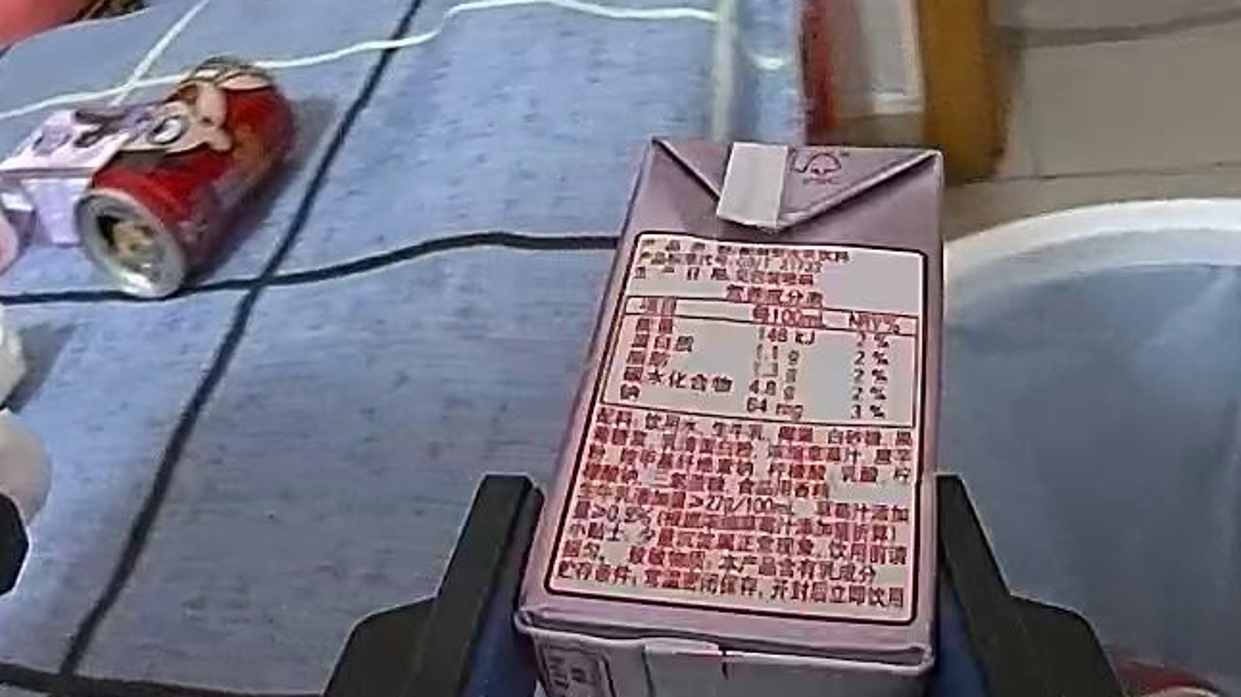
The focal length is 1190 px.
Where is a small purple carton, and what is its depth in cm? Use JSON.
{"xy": [723, 613], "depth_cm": 9.6}
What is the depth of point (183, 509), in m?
0.295
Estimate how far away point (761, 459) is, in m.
0.108
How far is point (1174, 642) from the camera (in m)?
0.340
